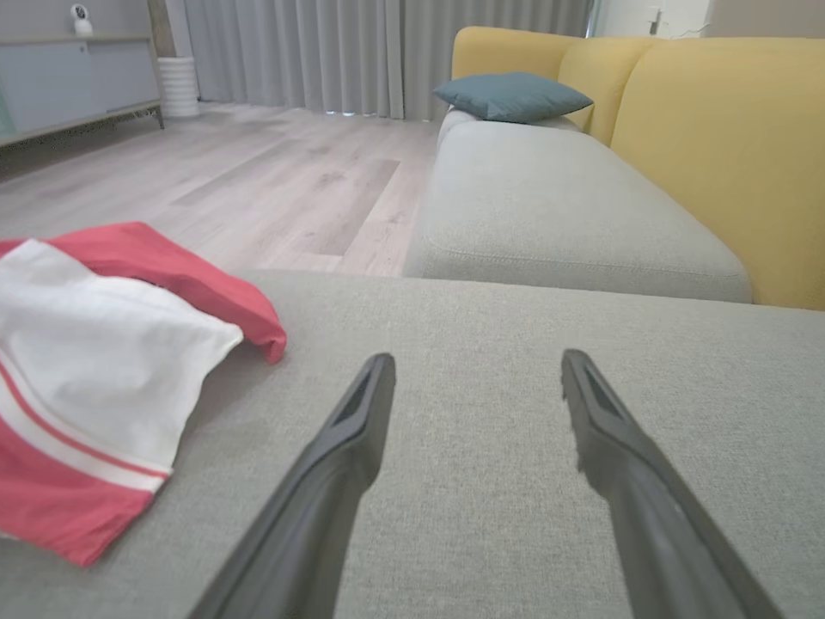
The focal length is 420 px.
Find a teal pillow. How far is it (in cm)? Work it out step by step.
Pixel: (512, 97)
Endpoints: (439, 97), (588, 97)
Size in pixels = 588 − 439 = 149 px
Physical size ≈ 60.0 cm
Depth = focal length × physical size / size in pixels = 420 × 60.0 / 149 = 169.1 cm
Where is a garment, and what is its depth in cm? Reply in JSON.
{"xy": [61, 392], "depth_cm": 21.3}
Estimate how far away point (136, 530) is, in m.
0.215
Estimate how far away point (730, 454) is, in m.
0.280
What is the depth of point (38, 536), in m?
0.188
